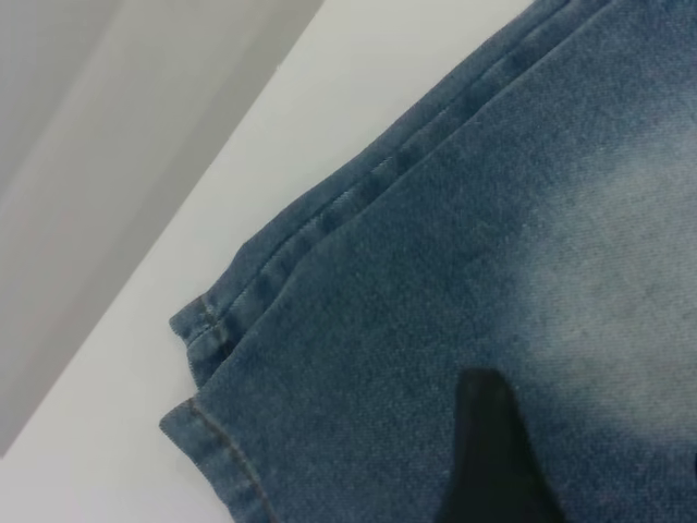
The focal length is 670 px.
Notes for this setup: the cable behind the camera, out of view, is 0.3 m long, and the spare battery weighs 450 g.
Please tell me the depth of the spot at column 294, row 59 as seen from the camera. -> Around 11.4 inches.
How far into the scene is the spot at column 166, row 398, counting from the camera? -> Close to 10.7 inches.
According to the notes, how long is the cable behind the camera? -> 0.3 m
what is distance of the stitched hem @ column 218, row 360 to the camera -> Depth: 10.3 inches.
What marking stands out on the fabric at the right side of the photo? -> a pale faded patch
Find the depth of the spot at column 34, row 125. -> That's 11.9 inches.
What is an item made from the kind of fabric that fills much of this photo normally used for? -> wearing as clothing
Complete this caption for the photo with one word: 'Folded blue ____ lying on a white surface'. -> denim
